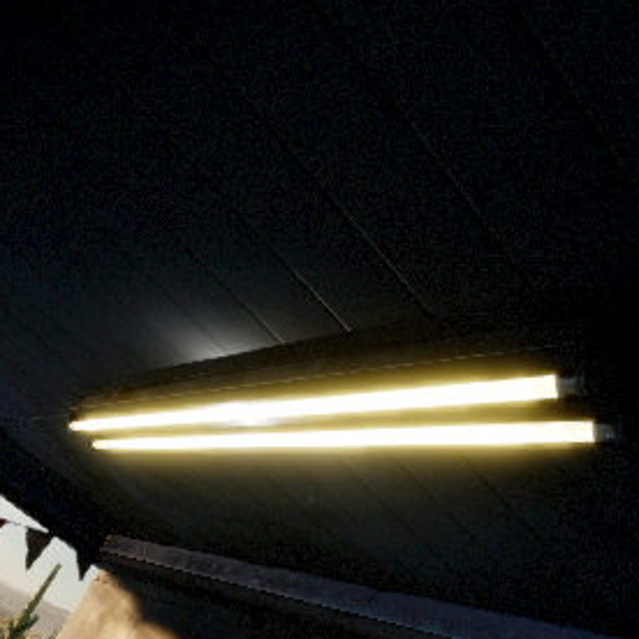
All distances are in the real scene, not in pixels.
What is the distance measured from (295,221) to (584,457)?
1134 millimetres

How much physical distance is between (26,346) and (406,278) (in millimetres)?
2580

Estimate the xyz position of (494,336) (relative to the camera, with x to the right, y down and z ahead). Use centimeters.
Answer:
(44, 5, 202)

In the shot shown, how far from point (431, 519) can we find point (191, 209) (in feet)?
5.74

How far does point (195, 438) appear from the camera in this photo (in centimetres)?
321

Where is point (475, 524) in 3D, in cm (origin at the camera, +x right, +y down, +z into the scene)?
(60, 83, 305)

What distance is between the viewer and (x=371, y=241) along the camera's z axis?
2023 millimetres

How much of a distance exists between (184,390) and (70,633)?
4.50m

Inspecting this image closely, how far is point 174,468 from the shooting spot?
432cm

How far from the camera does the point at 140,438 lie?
362 centimetres

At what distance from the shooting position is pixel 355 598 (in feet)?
14.1

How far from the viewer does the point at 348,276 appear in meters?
2.18

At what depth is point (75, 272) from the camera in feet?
9.60

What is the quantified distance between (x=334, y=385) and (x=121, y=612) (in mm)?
4673

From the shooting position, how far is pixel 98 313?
313 centimetres

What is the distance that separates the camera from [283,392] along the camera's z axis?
265 cm

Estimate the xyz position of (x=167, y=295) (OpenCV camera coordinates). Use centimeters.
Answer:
(-58, -9, 273)
